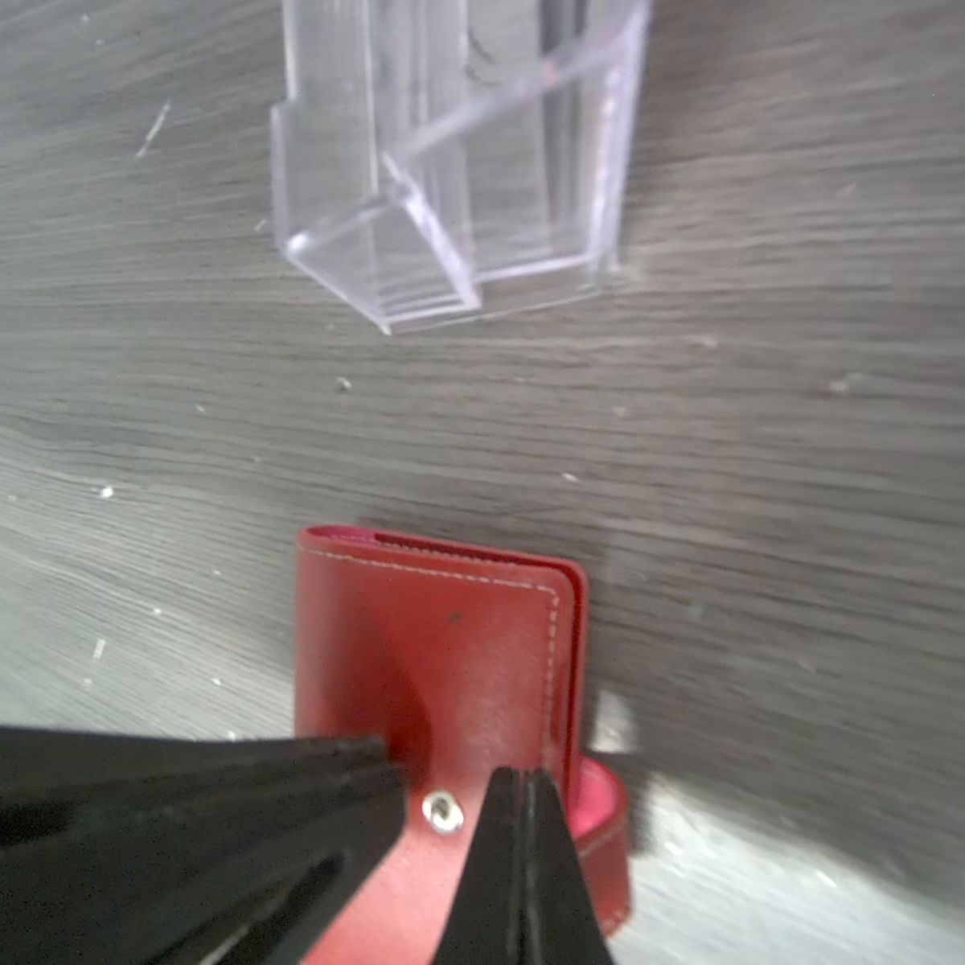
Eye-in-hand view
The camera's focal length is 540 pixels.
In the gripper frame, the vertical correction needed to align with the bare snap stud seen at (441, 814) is 20 mm down.
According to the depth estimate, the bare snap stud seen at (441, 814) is 113 mm from the camera.
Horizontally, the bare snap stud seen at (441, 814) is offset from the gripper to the left.
